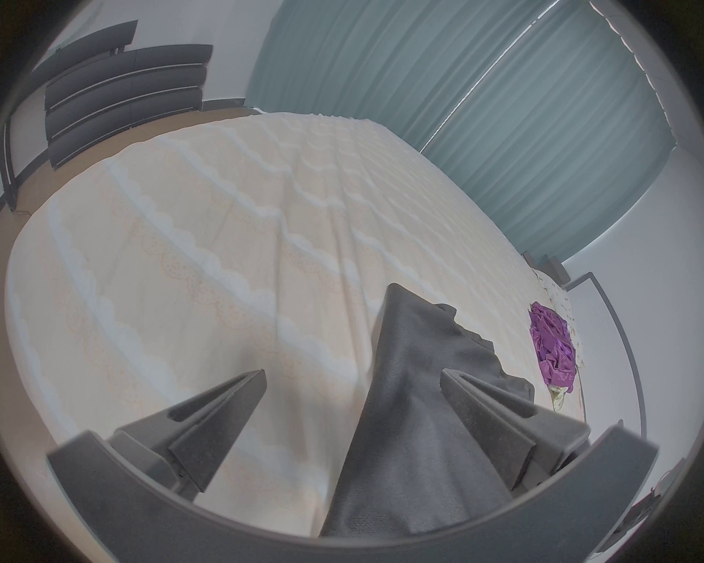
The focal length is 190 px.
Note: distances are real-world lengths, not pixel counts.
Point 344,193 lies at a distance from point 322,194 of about 1.4in.
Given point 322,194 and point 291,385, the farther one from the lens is point 322,194.
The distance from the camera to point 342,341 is 5.5in.
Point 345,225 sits 7.7in from the camera.
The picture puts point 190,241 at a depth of 4.5in.
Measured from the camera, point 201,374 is 3.2in away.
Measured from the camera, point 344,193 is 9.7in away.
